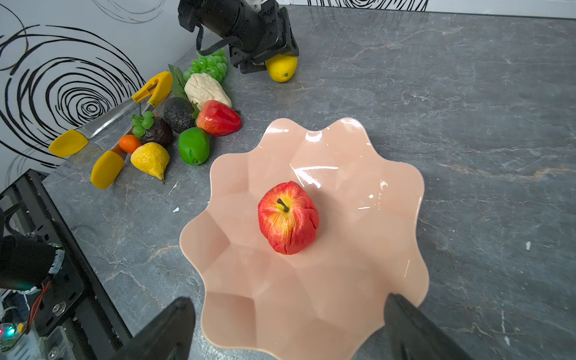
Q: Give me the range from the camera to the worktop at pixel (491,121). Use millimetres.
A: 294 mm
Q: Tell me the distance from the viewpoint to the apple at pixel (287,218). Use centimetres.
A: 21.7 cm
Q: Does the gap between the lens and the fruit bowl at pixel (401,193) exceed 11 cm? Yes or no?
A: yes
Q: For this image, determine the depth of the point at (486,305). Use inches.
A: 8.1 in
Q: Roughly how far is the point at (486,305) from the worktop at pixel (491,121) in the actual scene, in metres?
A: 0.221 m
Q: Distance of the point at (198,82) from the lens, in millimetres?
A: 407 mm
